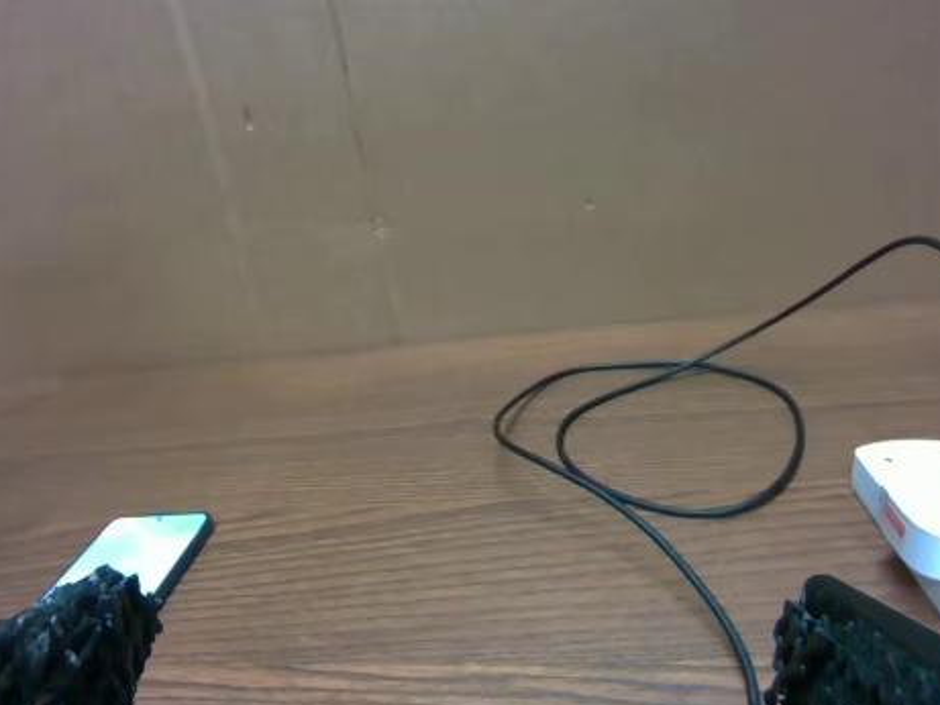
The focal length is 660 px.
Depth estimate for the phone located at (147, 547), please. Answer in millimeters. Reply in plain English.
In camera coordinates, the phone located at (147, 547) has a depth of 408 mm.
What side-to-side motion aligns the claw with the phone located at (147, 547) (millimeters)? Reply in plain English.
The lateral move that lines the hand up with the phone located at (147, 547) is 205 mm to the left.
